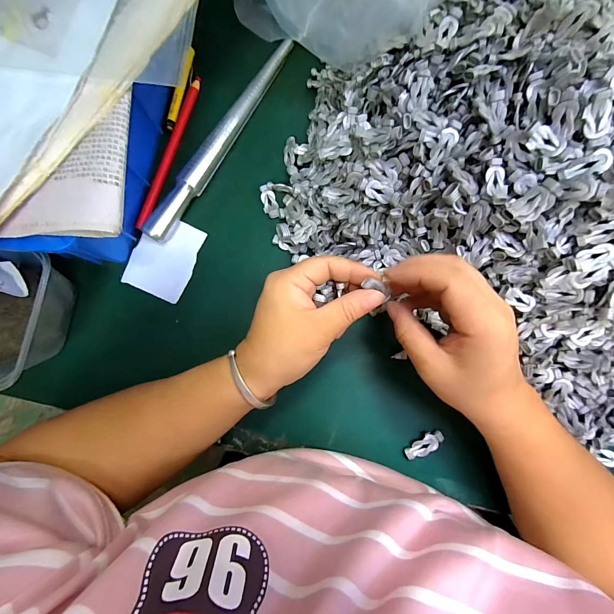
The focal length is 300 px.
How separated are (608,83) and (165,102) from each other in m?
0.355

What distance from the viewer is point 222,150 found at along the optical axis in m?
0.294

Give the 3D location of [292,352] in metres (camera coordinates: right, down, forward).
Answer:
(-0.010, 0.031, 0.208)

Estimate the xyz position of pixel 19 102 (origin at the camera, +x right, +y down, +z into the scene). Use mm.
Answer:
(-192, -136, 202)

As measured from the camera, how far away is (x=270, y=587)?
14.3 centimetres

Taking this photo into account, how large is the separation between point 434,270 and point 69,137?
0.830ft

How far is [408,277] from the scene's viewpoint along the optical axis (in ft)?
0.655

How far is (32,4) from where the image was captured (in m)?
0.200

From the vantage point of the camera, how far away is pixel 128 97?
21.0cm

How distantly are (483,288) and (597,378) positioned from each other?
0.547 ft

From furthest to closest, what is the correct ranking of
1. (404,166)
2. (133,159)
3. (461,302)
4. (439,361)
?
(133,159) → (404,166) → (439,361) → (461,302)

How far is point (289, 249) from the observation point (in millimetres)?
294

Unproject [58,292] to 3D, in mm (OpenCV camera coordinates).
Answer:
(-221, -13, 270)

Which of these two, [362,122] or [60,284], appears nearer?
[362,122]

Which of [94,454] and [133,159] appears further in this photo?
[133,159]

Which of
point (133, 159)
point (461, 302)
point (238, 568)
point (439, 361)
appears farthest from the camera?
point (133, 159)

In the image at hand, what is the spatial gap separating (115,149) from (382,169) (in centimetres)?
19.3

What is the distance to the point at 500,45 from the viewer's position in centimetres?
22.1

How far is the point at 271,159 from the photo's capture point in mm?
306

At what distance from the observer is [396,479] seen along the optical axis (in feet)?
0.867

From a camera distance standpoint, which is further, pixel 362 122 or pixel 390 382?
pixel 390 382

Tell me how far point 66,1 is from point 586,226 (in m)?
0.382

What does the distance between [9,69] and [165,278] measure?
0.170 metres
